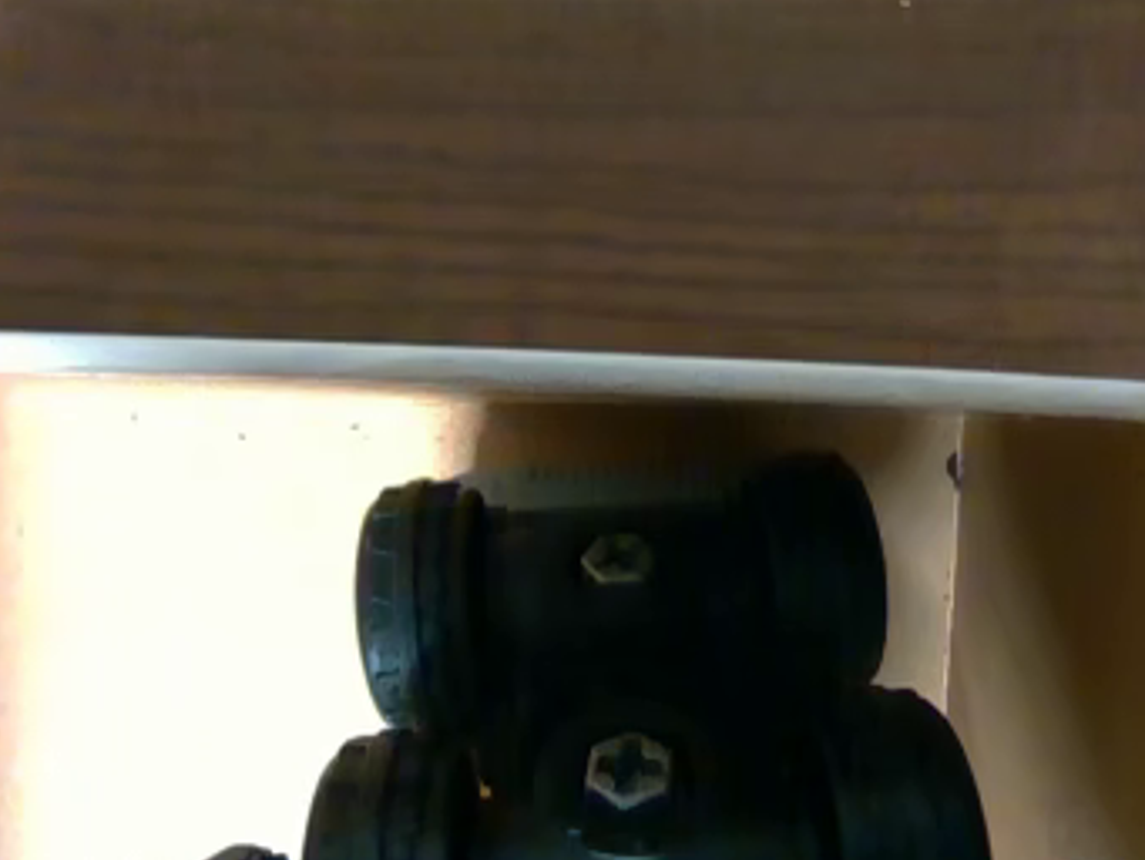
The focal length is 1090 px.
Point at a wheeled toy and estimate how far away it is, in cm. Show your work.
Location: (616, 767)
Endpoints: (310, 830), (973, 784)
Span in the image = √((973 - 310)² + (830 - 784)²) = 665 px
Actual span ≈ 6.1 cm
Distance from the camera = focal length · actual span / span in the image = 1090 · 6.1 / 665 = 10.0 cm
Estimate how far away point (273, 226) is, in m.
0.17
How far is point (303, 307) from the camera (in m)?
0.17
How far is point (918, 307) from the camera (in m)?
0.17
